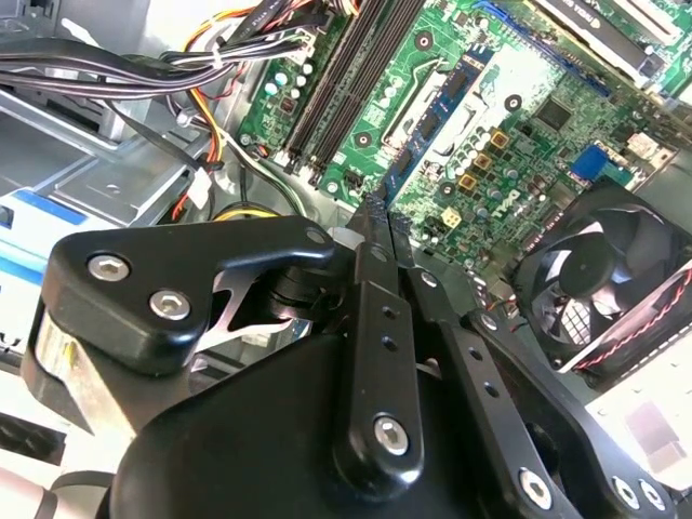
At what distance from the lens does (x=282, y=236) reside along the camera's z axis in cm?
10.8

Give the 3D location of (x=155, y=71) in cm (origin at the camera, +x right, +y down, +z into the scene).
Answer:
(-9.6, -9.5, 21.7)

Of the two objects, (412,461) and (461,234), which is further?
(461,234)

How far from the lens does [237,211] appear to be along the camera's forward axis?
0.309 meters

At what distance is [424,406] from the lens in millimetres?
82

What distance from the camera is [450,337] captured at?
0.312ft

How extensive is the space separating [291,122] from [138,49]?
0.119 meters

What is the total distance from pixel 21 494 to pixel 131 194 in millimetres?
322

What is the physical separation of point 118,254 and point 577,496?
9.7 centimetres

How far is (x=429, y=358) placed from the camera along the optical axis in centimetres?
9.8

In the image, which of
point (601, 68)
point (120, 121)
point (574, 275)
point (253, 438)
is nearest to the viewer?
point (253, 438)

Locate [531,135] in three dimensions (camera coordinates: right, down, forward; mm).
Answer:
(131, -85, 300)

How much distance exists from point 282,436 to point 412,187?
0.923 ft

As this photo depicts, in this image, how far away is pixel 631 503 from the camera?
74 millimetres

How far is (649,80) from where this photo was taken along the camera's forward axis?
21.7 cm

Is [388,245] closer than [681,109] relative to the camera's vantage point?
Yes

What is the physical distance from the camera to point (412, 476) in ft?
0.196

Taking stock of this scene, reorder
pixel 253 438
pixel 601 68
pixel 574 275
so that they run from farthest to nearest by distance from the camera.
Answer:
pixel 574 275 → pixel 601 68 → pixel 253 438

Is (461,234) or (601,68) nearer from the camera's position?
(601,68)

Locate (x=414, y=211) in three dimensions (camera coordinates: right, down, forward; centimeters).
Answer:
(5.5, -3.6, 33.7)

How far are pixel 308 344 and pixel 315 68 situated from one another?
24.1 centimetres

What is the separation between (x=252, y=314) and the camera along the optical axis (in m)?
0.107
